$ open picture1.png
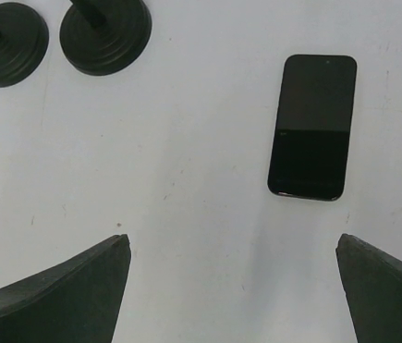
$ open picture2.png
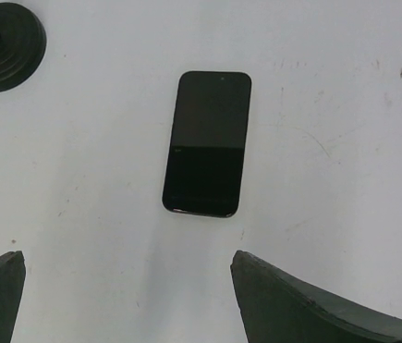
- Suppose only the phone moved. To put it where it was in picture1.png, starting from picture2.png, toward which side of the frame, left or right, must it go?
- Right
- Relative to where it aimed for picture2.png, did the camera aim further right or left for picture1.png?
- Left
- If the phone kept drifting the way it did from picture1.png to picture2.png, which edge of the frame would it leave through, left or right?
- Left
